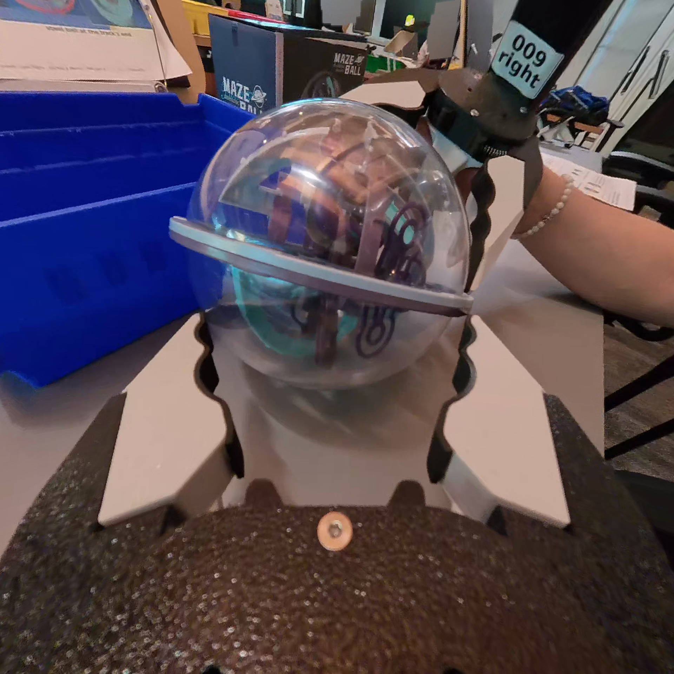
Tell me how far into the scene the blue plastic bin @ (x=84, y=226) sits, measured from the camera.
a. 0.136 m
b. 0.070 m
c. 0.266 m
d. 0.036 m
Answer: a
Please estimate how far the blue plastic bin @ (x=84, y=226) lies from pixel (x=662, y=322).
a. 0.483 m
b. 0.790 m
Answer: a
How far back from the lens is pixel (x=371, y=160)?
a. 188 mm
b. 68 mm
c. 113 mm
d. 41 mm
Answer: c
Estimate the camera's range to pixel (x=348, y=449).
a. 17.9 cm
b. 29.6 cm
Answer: a
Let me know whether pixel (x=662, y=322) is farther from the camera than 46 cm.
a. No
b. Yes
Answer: a
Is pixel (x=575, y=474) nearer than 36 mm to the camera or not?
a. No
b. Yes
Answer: a
